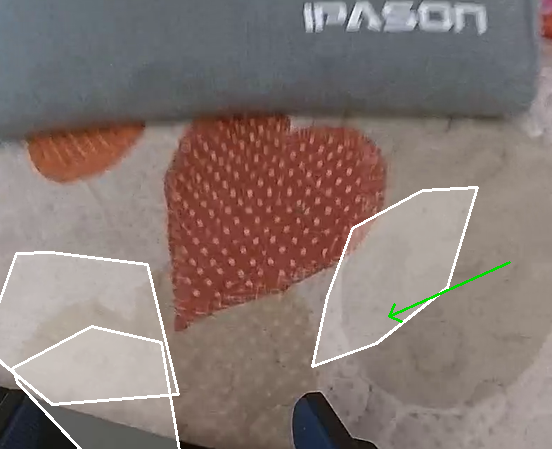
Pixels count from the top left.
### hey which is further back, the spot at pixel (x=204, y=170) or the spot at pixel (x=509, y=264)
The spot at pixel (x=204, y=170)

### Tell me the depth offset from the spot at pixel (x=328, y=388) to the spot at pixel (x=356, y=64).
0.030 metres

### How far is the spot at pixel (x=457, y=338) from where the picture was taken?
0.129 metres

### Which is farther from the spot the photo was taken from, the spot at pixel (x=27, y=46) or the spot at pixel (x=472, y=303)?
The spot at pixel (x=27, y=46)

